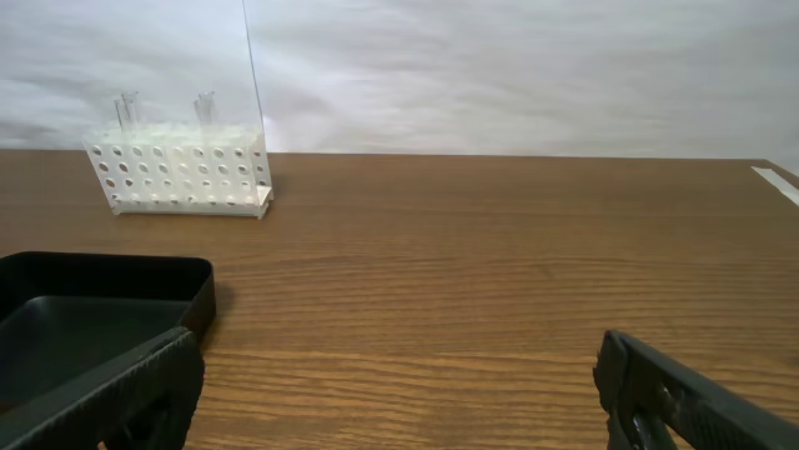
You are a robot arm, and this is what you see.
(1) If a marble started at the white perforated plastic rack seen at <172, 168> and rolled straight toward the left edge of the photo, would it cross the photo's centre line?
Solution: no
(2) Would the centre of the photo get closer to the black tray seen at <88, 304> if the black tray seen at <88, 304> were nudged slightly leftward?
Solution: no
